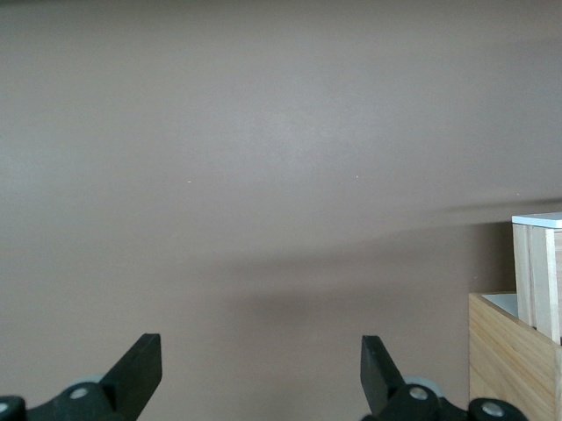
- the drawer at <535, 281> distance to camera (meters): 0.427
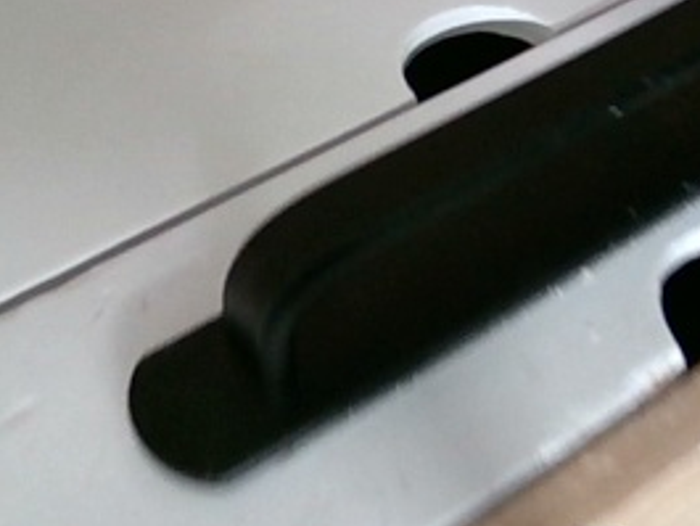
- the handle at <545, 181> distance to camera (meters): 0.202
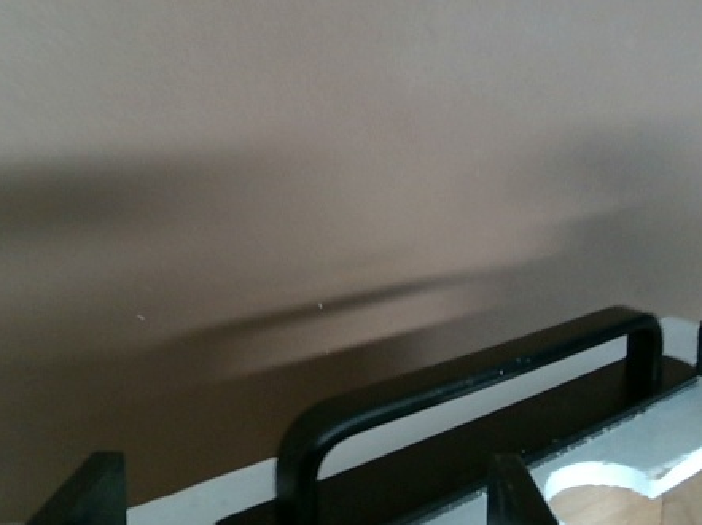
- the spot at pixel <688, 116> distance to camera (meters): 0.473
